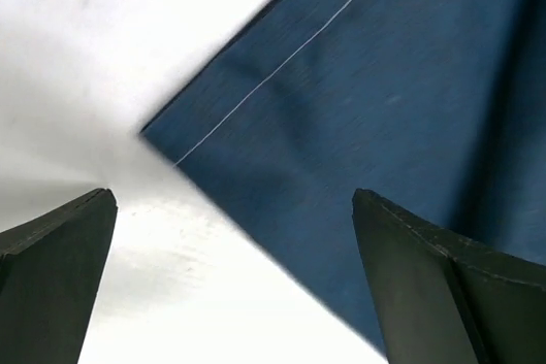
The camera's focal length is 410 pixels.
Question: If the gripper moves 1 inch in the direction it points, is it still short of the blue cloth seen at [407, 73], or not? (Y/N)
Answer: Y

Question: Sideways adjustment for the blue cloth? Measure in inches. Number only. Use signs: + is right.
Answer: 3.0

